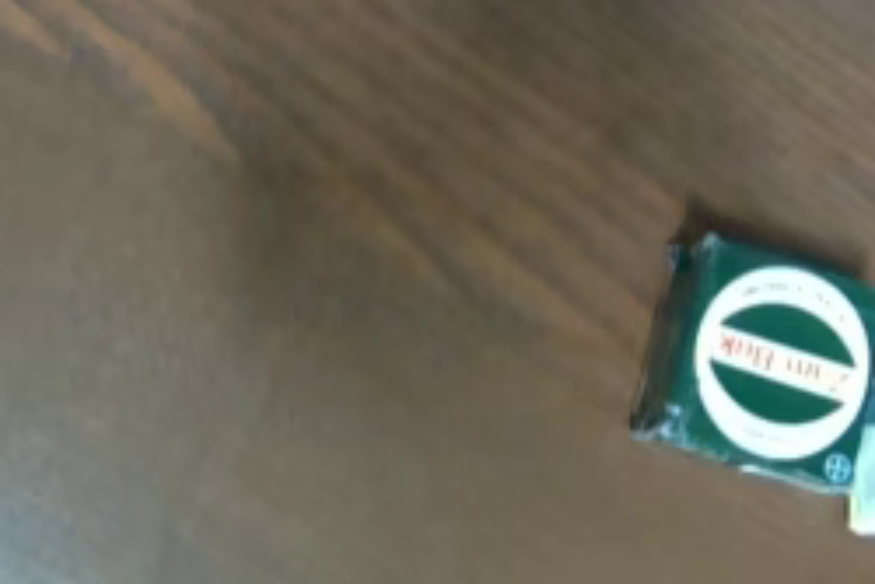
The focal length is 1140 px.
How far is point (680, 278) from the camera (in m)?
0.345
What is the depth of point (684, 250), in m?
0.359
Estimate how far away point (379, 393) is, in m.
0.341
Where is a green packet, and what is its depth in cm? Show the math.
Location: (764, 347)
Edge pixels: (736, 467), (786, 256)
Apparent size = √((786 - 736)² + (467 - 256)²) = 217 px
Real size ≈ 6.4 cm
Distance from the camera = focal length · real size / apparent size = 1140 · 6.4 / 217 = 33.6 cm
